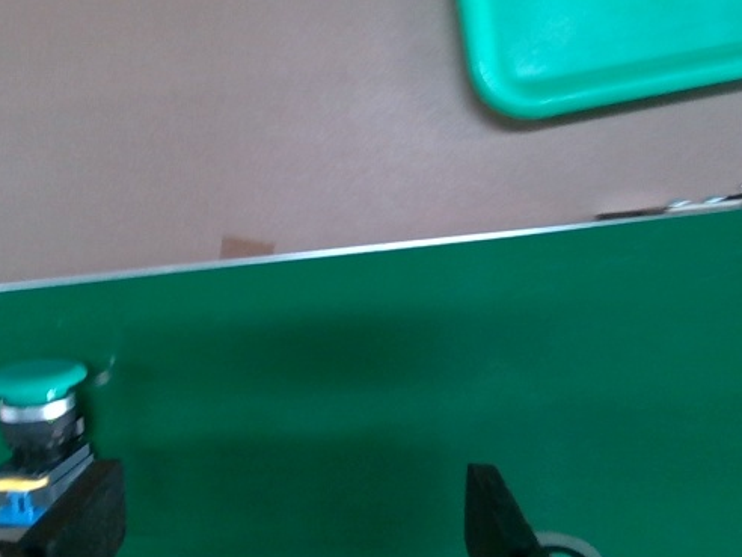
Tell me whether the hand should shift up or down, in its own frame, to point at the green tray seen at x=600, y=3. up
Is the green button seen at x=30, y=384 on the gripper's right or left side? left
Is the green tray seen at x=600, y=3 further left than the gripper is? no
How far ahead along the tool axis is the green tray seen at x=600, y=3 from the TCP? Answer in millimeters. roughly 151 millimeters
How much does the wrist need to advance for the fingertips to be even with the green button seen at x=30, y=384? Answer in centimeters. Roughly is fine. roughly 7 centimeters
